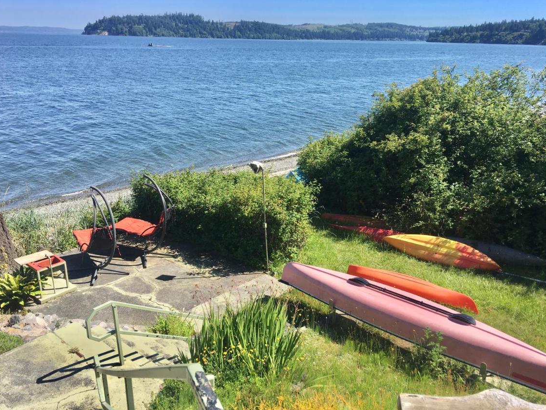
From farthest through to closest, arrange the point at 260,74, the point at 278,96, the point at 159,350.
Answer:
the point at 260,74 → the point at 278,96 → the point at 159,350

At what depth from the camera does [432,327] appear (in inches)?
238

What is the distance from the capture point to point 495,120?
11.7 meters

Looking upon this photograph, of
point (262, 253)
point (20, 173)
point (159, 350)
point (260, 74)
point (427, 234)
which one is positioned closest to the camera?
point (159, 350)

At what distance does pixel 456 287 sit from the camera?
329 inches

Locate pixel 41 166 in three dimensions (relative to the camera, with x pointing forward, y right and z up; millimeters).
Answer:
(22119, -12502, 2085)

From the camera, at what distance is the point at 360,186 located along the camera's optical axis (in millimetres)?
12794

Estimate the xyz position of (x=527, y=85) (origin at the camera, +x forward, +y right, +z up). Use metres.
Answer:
(13.86, 8.75, 4.12)

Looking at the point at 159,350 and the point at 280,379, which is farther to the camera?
the point at 159,350

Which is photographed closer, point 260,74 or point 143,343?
point 143,343

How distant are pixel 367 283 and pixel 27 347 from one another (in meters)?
5.23

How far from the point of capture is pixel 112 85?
50.9 meters

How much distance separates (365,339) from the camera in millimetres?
6585

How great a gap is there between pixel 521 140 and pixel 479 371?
311 inches

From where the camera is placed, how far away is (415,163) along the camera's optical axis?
38.5 feet

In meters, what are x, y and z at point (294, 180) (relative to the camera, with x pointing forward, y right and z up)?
(10.27, 0.53, 0.62)

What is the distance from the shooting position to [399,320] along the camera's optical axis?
6.29 metres

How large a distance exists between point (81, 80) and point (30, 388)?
192ft

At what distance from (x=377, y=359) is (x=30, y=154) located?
2442cm

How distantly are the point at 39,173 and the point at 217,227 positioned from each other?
52.3ft

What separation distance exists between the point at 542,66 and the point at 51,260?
279ft

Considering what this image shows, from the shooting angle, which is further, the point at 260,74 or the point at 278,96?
the point at 260,74

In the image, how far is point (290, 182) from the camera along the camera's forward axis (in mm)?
9867
